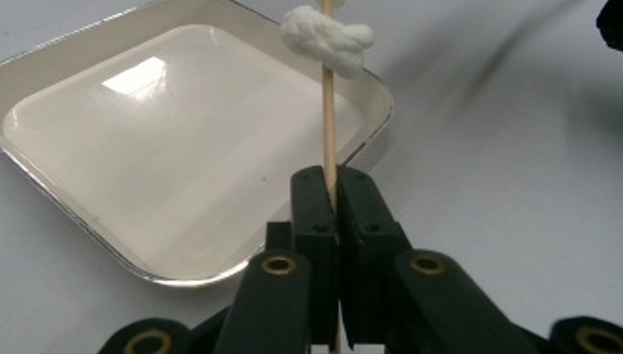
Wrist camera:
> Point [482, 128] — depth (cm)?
22.9 cm
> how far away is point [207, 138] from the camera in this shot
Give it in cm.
18.6 cm
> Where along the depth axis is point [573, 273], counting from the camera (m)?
0.174 m
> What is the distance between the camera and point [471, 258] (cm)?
17.1 cm
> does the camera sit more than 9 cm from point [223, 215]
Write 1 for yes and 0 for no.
1
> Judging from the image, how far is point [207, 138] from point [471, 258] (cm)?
12.5 cm
